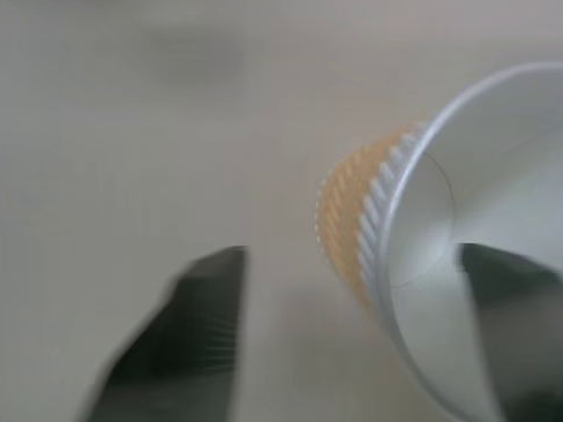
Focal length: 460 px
At what distance from the camera does the surface at (328,166) appear?
A. 16.6 centimeters
B. 8.3 centimeters
=> A.
How far back from the lens is the surface at (400,7)?
A. 3.5 centimeters
B. 1.6 centimeters
C. 16.8 centimeters
D. 7.7 centimeters
=> C.
how far is the surface at (278,210) from the surface at (400,7) in real life
A. 16.4 centimeters
B. 8.9 centimeters
=> B.
From this vantage point, how far off is the surface at (164,191)?
A. 15.6 centimeters
B. 22.0 centimeters
=> A.
How far does the surface at (230,142) lie from the point of view of this shot?
A. 15.9 centimeters
B. 11.2 centimeters
=> A.
